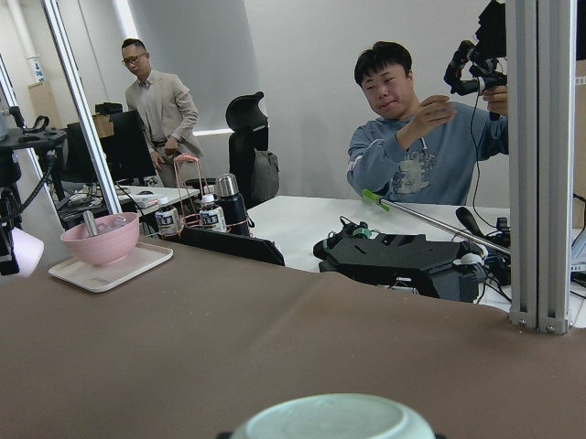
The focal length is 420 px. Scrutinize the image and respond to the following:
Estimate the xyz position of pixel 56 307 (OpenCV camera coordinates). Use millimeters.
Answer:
(-516, 195, 917)

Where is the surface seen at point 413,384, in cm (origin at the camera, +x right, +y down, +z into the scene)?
(14.4, 20.1, 51.1)

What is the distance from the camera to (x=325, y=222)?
1.394 metres

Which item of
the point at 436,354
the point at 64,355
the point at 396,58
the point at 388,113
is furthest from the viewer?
the point at 388,113

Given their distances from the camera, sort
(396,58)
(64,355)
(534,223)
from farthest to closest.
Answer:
(396,58)
(64,355)
(534,223)

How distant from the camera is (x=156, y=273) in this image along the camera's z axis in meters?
0.999

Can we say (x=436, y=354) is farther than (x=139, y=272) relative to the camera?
No

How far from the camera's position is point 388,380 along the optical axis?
525 millimetres

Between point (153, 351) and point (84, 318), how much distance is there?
24.9cm

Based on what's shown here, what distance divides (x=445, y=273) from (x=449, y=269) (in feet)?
0.047

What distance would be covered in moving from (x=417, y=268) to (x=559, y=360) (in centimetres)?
27.5

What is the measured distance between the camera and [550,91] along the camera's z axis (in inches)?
17.80

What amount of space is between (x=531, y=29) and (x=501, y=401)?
40.1 cm

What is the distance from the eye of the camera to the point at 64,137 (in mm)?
603

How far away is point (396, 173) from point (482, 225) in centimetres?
42.3

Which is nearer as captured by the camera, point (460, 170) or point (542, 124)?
point (542, 124)

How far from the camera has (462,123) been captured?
4.564 feet

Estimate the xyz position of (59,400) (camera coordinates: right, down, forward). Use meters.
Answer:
(-0.340, 0.264, 0.610)

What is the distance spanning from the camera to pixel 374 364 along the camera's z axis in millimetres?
557

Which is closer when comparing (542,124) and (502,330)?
(542,124)

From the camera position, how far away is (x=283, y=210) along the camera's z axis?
5.341 feet

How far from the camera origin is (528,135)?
18.88 inches

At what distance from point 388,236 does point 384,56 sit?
2.474 ft
